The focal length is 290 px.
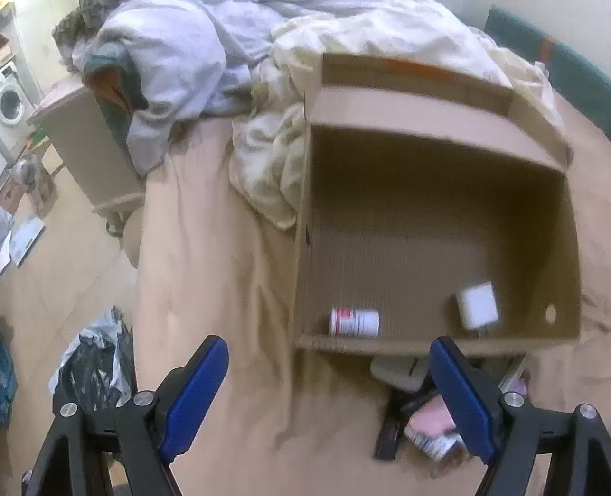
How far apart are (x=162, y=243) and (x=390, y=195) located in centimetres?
29.8

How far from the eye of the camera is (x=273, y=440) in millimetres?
232

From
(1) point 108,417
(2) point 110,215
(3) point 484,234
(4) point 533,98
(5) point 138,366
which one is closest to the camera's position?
(1) point 108,417

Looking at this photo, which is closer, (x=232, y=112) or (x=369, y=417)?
(x=369, y=417)

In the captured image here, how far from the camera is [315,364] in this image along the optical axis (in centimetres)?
27.4

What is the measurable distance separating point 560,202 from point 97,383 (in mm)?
929

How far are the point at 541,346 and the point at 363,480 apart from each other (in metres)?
0.209

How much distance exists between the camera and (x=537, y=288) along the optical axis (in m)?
0.269

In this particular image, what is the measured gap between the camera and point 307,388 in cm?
26.0

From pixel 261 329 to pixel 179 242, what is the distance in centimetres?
16.3

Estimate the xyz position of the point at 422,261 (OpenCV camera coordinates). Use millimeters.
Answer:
(132, 14, 313)

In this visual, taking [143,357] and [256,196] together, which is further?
[256,196]

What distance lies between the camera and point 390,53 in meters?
0.348

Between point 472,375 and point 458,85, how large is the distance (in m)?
0.420

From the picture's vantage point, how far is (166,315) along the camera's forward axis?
1.009 feet

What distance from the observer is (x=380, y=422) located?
240mm

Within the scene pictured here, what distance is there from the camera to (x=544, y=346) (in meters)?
0.190

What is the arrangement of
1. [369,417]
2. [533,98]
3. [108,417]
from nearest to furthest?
[108,417]
[369,417]
[533,98]

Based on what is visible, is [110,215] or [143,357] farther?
[110,215]

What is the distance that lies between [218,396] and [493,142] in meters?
0.379

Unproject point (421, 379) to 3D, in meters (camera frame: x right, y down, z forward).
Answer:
(0.108, 0.125, 0.242)

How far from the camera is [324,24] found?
44.3 cm

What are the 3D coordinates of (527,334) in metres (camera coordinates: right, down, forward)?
(0.267, 0.103, 0.268)
